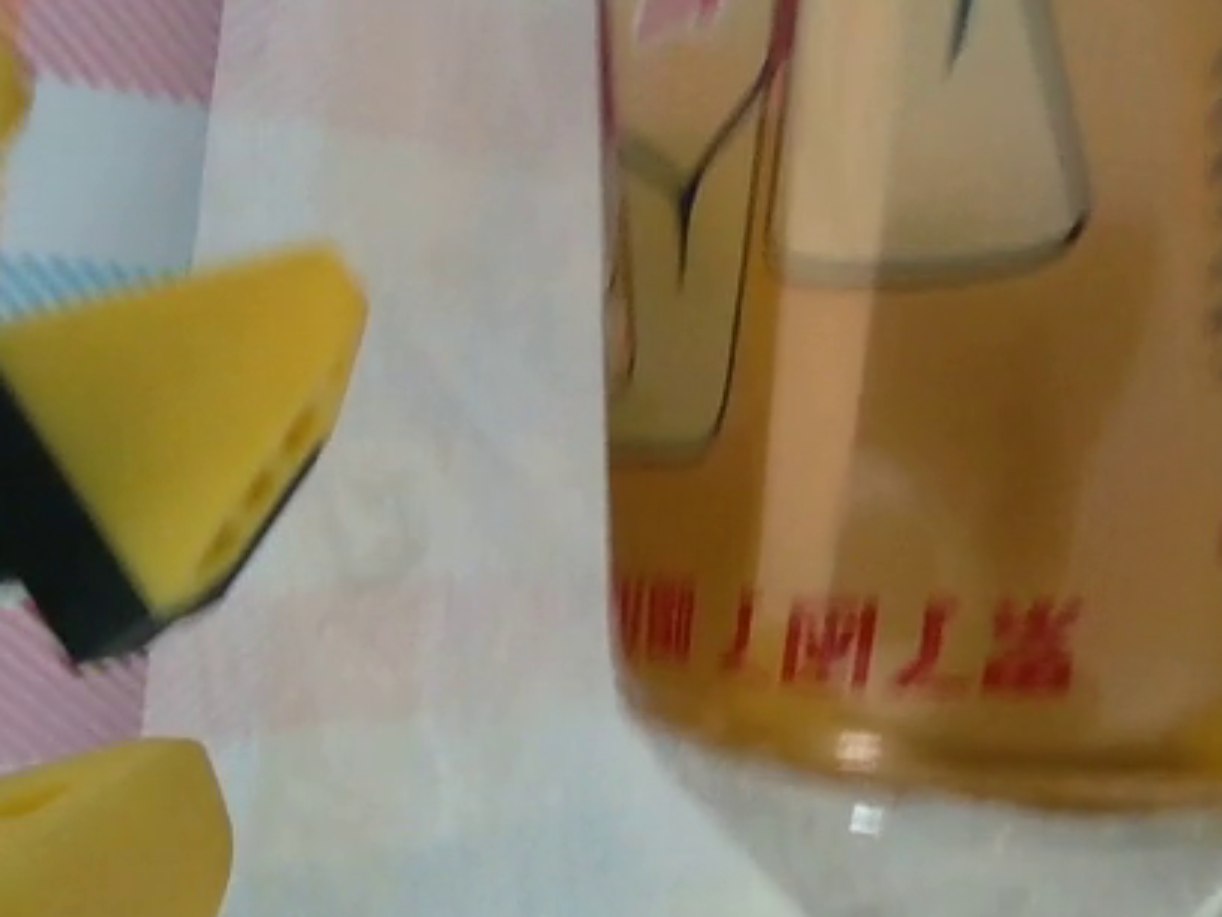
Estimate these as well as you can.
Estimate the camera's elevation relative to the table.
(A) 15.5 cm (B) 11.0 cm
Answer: (B) 11.0 cm
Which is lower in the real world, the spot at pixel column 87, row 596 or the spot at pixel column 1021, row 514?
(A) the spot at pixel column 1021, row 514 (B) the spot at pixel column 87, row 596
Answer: (A) the spot at pixel column 1021, row 514
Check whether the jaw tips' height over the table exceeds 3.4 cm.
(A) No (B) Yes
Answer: (B) Yes
